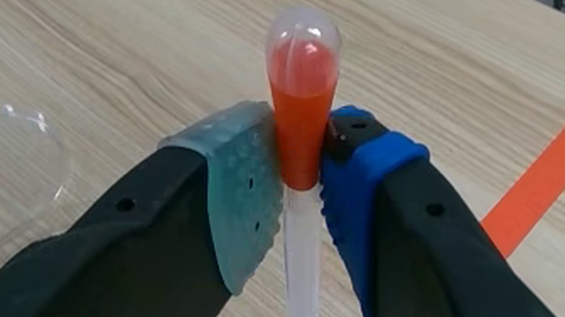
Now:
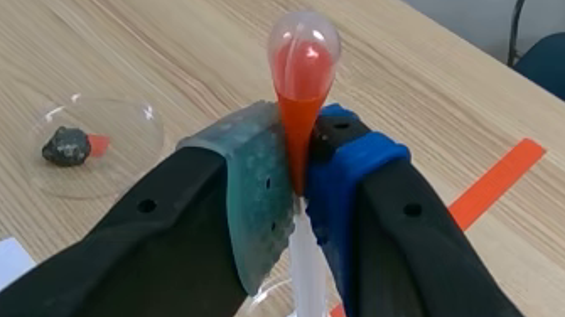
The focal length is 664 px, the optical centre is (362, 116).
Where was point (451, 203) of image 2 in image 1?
[487, 209]
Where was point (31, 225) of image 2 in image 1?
out of view
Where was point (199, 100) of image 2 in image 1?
[122, 101]
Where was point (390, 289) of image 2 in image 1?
on the gripper
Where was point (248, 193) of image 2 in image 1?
on the gripper
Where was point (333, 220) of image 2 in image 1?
on the gripper
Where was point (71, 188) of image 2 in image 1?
out of view
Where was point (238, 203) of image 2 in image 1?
on the gripper
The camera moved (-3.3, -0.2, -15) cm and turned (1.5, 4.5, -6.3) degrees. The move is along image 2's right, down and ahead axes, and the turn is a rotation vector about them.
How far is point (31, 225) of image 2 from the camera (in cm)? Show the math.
Match in image 1: out of view, so can't triangulate
Estimated depth ~ 39.8 cm
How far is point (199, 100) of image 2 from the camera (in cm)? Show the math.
Match in image 1: (122, 101)
Lens distortion: small
Corrected for the turn = (122, 101) rotated by (-1.5, -4.5, 6.3) degrees = (64, 88)
Parallax in x = 64 - 199 = -135 px
Pixels from centre = 64 - 362 = -298 px
Depth = (focal length * move right - pixels from centre * move ahead) / parallax = (664 * (-3.3) - (-298) * (-15)) / (-135) = (-2191.2 - 4470) / (-135) = -6661.2 / (-135) = 49.3 cm
